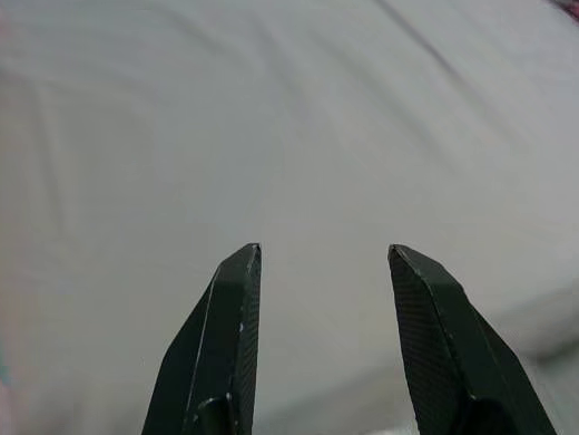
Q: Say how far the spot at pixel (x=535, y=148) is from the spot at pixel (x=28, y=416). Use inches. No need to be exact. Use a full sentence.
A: The distance separating the spot at pixel (x=535, y=148) and the spot at pixel (x=28, y=416) is roughly 20 inches.
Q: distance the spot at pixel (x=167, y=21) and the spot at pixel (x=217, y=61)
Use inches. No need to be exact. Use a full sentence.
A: The Euclidean distance from the spot at pixel (x=167, y=21) to the spot at pixel (x=217, y=61) measures 4 inches.
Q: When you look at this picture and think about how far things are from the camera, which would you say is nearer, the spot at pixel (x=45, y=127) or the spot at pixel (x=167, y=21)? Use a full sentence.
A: Of the spot at pixel (x=45, y=127) and the spot at pixel (x=167, y=21), the camera is closer to the spot at pixel (x=45, y=127).
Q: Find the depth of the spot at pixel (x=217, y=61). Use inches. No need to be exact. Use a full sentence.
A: The distance between the lens and the spot at pixel (x=217, y=61) is 19 inches.
